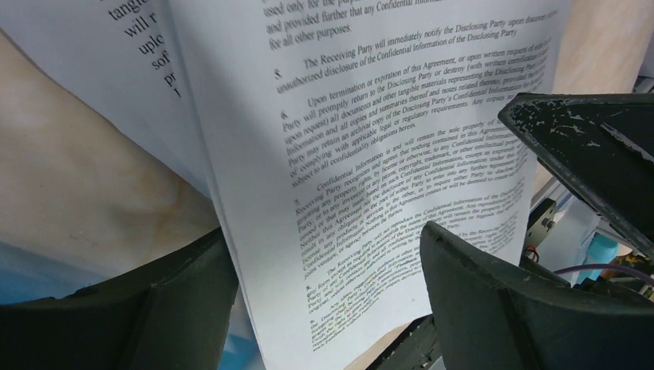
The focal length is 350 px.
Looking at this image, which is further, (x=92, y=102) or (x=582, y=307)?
(x=92, y=102)

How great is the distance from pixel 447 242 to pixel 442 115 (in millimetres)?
87

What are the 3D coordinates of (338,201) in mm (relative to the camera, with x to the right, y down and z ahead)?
(5, 8, 164)

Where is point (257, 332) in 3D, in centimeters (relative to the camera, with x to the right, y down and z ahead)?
(-3.4, 7.1, 16.5)

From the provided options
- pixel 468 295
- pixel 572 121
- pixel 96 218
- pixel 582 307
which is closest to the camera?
pixel 582 307

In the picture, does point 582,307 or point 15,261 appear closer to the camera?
point 582,307

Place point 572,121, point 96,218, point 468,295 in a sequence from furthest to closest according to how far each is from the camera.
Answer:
point 572,121, point 96,218, point 468,295

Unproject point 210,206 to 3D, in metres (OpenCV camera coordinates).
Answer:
(-0.048, 0.009, 0.141)

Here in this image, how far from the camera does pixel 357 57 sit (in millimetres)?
142

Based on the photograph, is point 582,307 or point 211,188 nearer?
point 582,307

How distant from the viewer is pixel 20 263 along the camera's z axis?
10.9cm

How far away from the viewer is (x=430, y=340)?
1.212ft

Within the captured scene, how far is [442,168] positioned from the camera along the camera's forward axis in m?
0.19

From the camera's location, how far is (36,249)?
109 millimetres

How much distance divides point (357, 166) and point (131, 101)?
97 millimetres

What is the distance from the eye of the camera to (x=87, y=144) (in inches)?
4.11

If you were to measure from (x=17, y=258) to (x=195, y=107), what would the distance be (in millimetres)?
73

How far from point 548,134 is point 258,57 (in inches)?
4.84

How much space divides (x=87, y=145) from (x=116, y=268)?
5.0cm

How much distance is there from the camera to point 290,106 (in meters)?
0.13

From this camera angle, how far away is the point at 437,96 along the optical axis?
0.17 meters

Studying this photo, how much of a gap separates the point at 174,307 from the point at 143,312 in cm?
1.4

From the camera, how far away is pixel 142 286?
0.08 m
